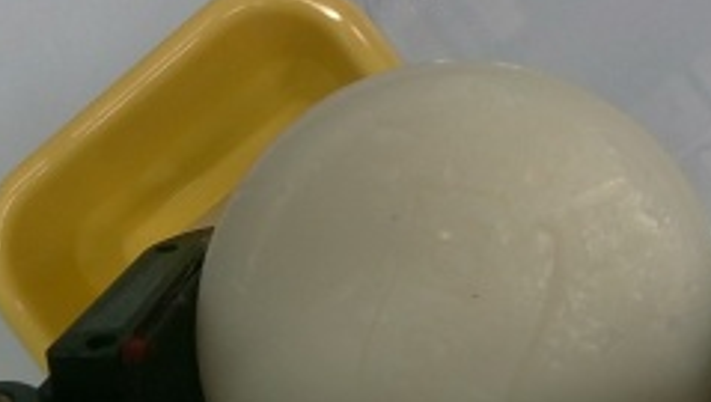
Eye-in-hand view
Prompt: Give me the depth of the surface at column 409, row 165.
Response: 7.2cm

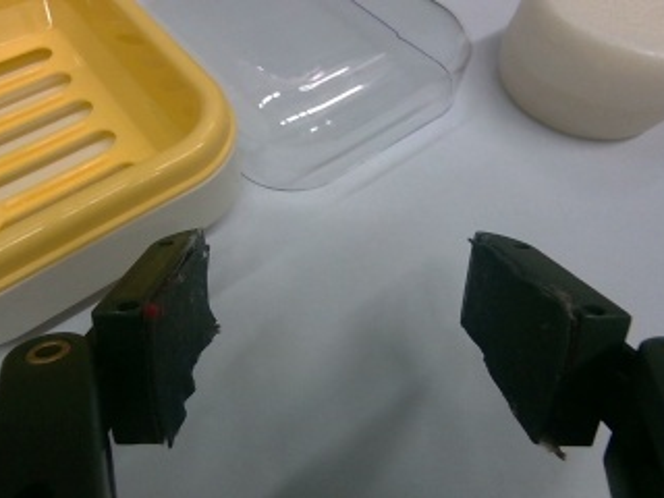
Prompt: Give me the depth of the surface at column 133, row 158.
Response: 13.5cm

